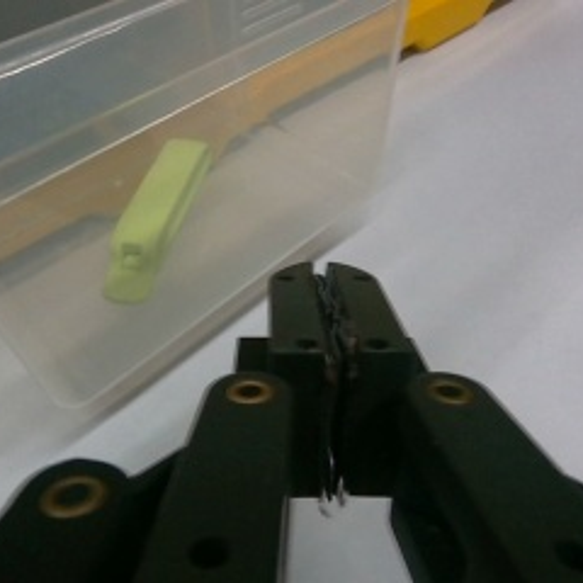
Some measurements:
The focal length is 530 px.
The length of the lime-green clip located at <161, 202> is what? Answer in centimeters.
Approximately 3.6 centimeters

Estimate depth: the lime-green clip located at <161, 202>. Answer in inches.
Approximately 4.1 inches

